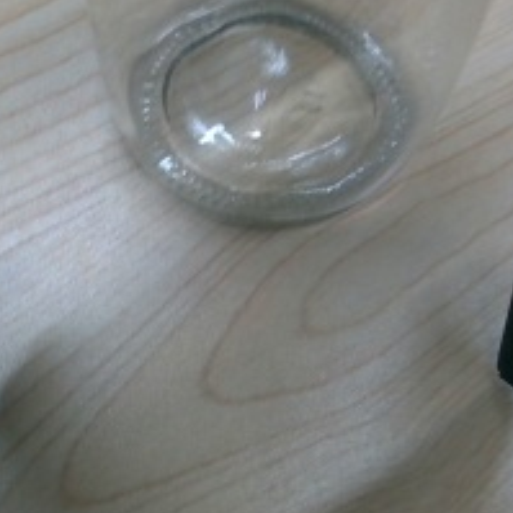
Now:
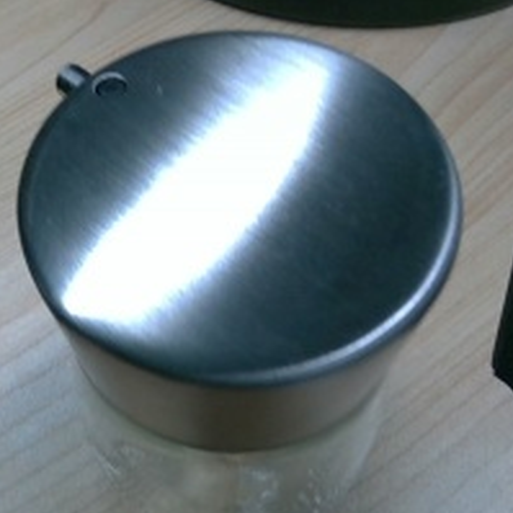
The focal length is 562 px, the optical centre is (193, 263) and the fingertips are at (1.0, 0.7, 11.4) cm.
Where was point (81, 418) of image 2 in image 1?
[98, 76]
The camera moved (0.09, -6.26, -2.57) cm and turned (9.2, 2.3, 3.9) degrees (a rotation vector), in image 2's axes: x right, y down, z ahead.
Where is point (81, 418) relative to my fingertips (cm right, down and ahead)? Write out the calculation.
Match in image 1: (98, 76)
Lens distortion: small
Corrected for the turn = (98, 76) rotated by (-9.2, -2.3, -3.9) degrees = (70, 178)
Disparity in y = 178 - 418 = -240 px
Pixels from centre = 178 - 263 = -85 px
Depth = (focal length * move down - pixels from centre * move ahead) / disparity = (562 * (-6.26) - (-85) * (-2.57)) / (-240) = (-3518.12 - 218.45) / (-240) = -3736.57 / (-240) = 15.6 cm
Right of the camera = (x - centre x) * depth / focal length = (81 - 193) * 15.6 / 562 = -3.1 cm
Down from the camera = (y - centre y) * depth / focal length = (418 - 263) * 15.6 / 562 = 4.3 cm
Offset = (right, down, depth) - fingertips = (-3.1, 4.3, 15.6) - (1.0, 0.7, 11.4) = (-4.1, 3.6, 4.2) cm
Between the fingers? no
